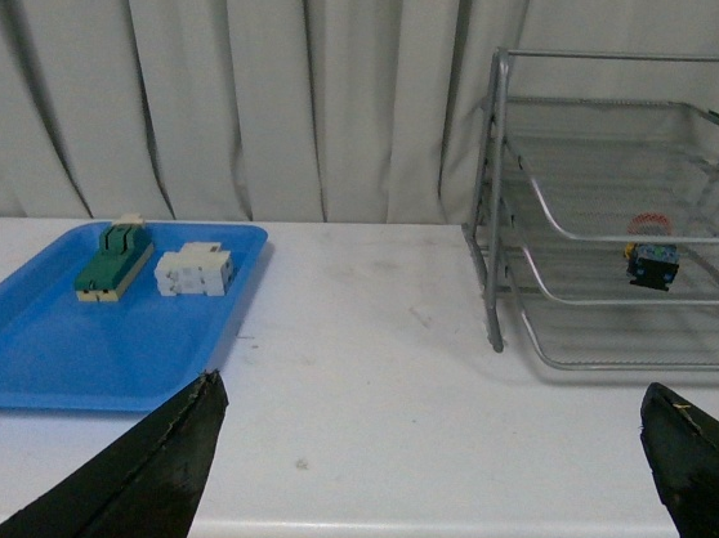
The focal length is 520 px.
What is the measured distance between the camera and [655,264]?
1.624 feet

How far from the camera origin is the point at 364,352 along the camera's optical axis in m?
0.503

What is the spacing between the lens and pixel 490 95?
0.552 m

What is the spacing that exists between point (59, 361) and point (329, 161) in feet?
1.249

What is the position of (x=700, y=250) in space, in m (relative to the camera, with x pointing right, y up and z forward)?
(0.435, 0.024, 0.636)

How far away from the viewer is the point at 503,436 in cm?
41.3

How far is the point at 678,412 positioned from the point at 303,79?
23.81 inches

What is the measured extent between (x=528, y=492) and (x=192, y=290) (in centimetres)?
39.6

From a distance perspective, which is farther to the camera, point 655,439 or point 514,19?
point 514,19

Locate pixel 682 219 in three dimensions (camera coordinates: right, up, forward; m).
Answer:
(0.399, 0.061, 0.617)

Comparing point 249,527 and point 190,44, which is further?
point 190,44

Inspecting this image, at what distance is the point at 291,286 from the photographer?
0.611 m

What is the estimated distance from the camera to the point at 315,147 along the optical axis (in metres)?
0.676

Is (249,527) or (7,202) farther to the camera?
(7,202)

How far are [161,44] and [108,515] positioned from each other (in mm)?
643

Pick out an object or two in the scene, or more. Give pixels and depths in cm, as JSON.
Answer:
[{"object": "rack", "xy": [495, 211], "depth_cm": 49.4}, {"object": "green-topped block", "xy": [112, 264], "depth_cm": 58.2}, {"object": "white block", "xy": [195, 272], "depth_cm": 56.3}]

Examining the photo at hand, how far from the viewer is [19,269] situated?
591 millimetres

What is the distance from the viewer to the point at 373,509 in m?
0.359
